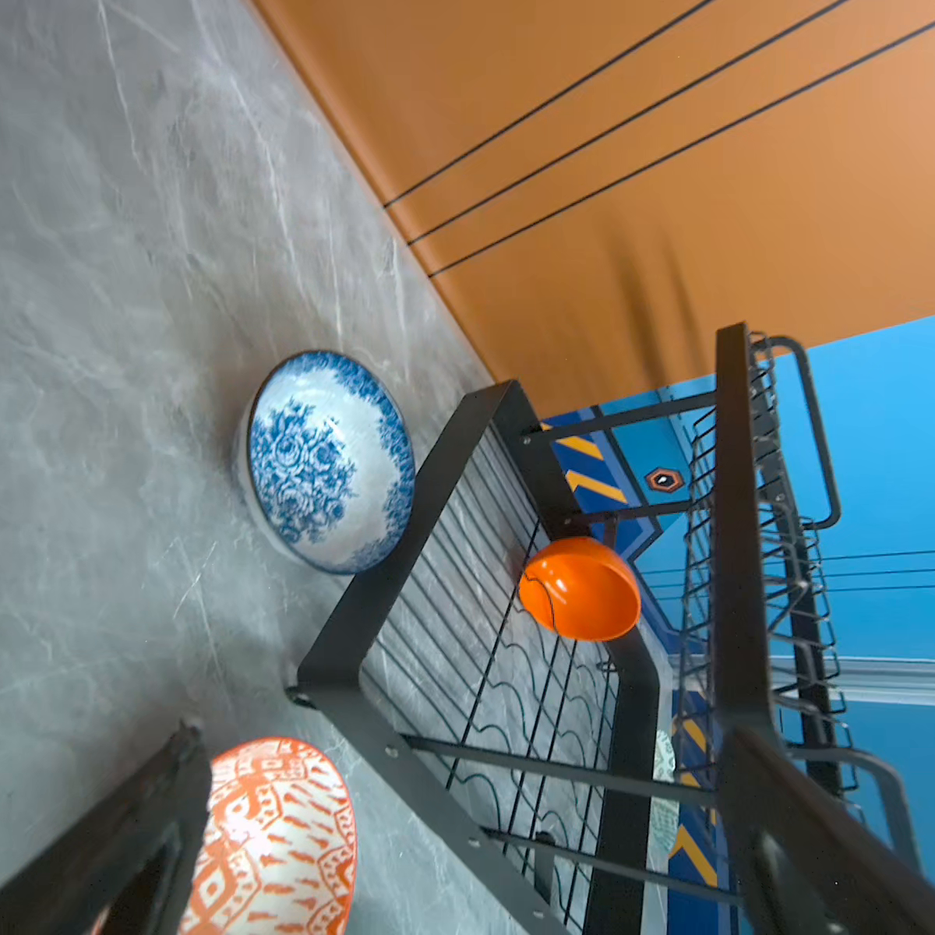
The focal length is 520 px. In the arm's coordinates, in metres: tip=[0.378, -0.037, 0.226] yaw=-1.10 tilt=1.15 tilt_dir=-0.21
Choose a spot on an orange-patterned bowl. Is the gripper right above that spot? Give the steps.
Orange-patterned bowl: pixel (276, 865)
Spot straight below the gripper: (22, 702)
Offset right in the image ≈ 0.115 m
Offset up in the image ≈ -0.079 m
Image right, in the arm's axes = (cos(yaw), sin(yaw)) = (cos(-1.10), sin(-1.10)) = (0.454, -0.891)
Image up, in the arm's axes = (-sin(yaw), cos(yaw)) = (0.891, 0.454)
Move = offset right × image right + offset up × image up = 0.115 × (0.454, -0.891) + (-0.079) × (0.891, 0.454) = (-0.018, -0.138) m
New position = tip + move = (0.378, -0.037) + (-0.018, -0.138) = (0.360, -0.175) m
Distance to move = √((-0.018)² + (-0.138)²) = 0.139 m
Lined up (within 0.02 m)? 0.139 ≥ 0.02, so no
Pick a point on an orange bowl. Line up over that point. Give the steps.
Orange bowl: pixel (576, 586)
Spot straight below the gripper: (22, 702)
Offset right in the image ≈ 0.402 m
Offset up in the image ≈ 0.068 m
Image right, in the arm's axes = (cos(yaw), sin(yaw)) = (cos(-1.10), sin(-1.10)) = (0.454, -0.891)
Image up, in the arm's axes = (-sin(yaw), cos(yaw)) = (0.891, 0.454)
Move = offset right × image right + offset up × image up = 0.402 × (0.454, -0.891) + 0.068 × (0.891, 0.454) = (0.243, -0.327) m
New position = tip + move = (0.378, -0.037) + (0.243, -0.327) = (0.621, -0.364) m
Distance to move = √(0.243² + (-0.327)²) = 0.407 m
Lined up before the move (within 0.02 m)? 0.407 ≥ 0.02, so no
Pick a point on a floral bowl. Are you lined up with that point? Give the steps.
Floral bowl: pixel (327, 453)
Spot straight below the gripper: (22, 702)
Offset right in the image ≈ 0.128 m
Offset up in the image ≈ 0.130 m
Image right, in the arm's axes = (cos(yaw), sin(yaw)) = (cos(-1.10), sin(-1.10)) = (0.454, -0.891)
Image up, in the arm's axes = (-sin(yaw), cos(yaw)) = (0.891, 0.454)
Move = offset right × image right + offset up × image up = 0.128 × (0.454, -0.891) + 0.130 × (0.891, 0.454) = (0.174, -0.055) m
New position = tip + move = (0.378, -0.037) + (0.174, -0.055) = (0.552, -0.092) m
Distance to move = √(0.174² + (-0.055)²) = 0.182 m
Lined up (within 0.02 m)? 0.182 ≥ 0.02, so no
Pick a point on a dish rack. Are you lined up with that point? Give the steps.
Dish rack: pixel (499, 718)
Spot straight below the gripper: (22, 702)
Offset right in the image ≈ 0.331 m
Offset up in the image ≈ -0.037 m
Image right, in the arm's axes = (cos(yaw), sin(yaw)) = (cos(-1.10), sin(-1.10)) = (0.454, -0.891)
Image up, in the arm's axes = (-sin(yaw), cos(yaw)) = (0.891, 0.454)
Move = offset right × image right + offset up × image up = 0.331 × (0.454, -0.891) + (-0.037) × (0.891, 0.454) = (0.117, -0.312) m
New position = tip + move = (0.378, -0.037) + (0.117, -0.312) = (0.495, -0.349) m
Distance to move = √(0.117² + (-0.312)²) = 0.333 m
Lined up (within 0.02 m)? 0.333 ≥ 0.02, so no
